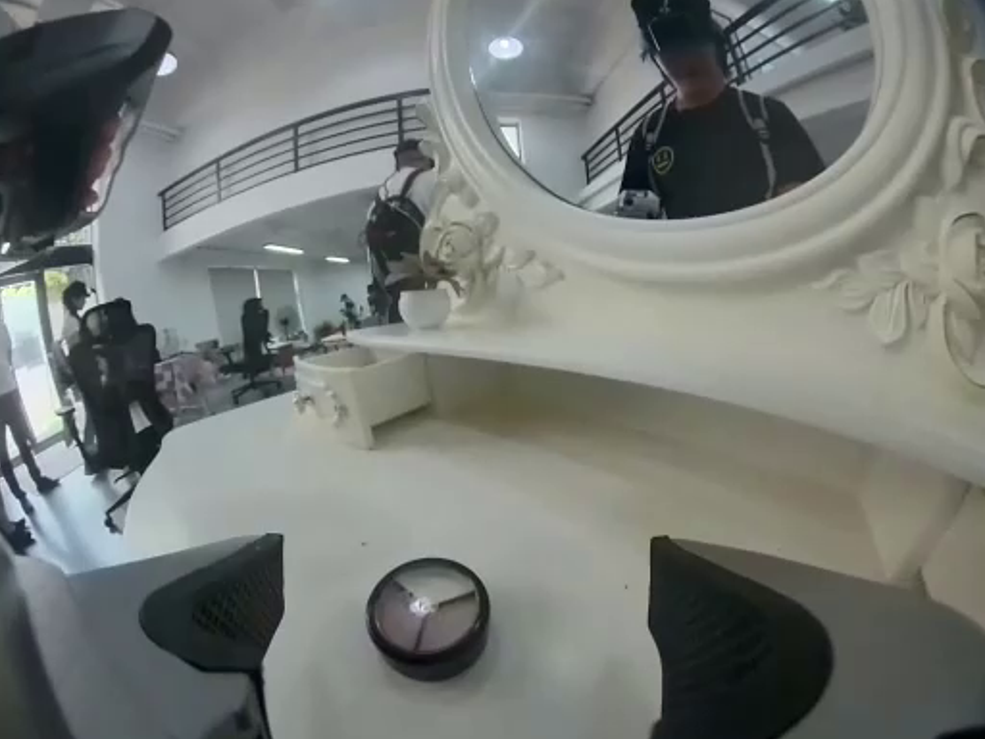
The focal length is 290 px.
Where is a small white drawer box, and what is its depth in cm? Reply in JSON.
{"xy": [360, 389], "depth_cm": 23.6}
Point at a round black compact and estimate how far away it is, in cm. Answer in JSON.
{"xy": [426, 616], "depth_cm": 8.8}
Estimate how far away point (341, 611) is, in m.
0.104
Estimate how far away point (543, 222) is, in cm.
27.3
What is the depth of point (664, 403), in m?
0.205
